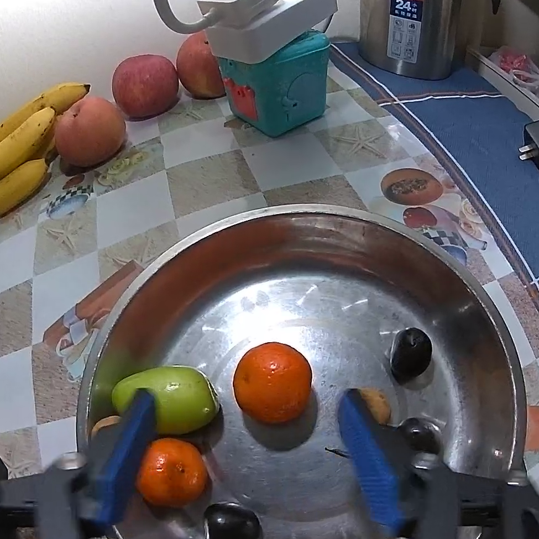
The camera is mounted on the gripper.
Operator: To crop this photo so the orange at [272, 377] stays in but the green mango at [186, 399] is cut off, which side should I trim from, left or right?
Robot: left
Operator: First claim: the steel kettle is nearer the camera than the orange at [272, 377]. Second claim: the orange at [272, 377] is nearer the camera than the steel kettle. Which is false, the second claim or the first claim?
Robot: the first claim
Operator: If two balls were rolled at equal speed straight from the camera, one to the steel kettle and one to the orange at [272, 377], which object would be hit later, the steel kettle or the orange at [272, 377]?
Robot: the steel kettle
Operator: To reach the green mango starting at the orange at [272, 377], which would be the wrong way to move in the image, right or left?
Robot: right
